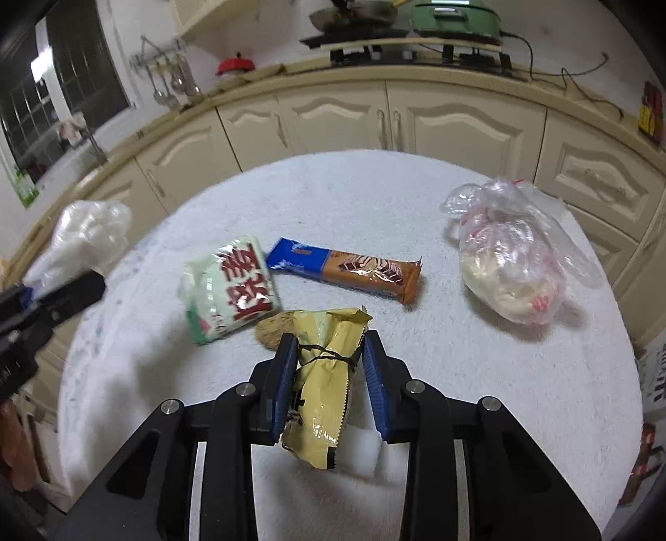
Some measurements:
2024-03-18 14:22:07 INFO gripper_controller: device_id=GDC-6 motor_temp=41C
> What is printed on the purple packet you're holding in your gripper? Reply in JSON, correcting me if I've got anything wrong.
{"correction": "The packet in the gripper is yellow, not purple.", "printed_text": "not readable"}
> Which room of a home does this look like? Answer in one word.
Kitchen
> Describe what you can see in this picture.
A black gripper holds a yellow packet tied with a dark band over a white round-edged table with other wrapped items on it, in front of a curved kitchen counter with cream cabinets.
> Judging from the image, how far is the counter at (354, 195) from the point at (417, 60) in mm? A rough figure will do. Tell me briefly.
571 millimetres or so.
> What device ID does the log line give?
The device ID in the log line is GDC-6.
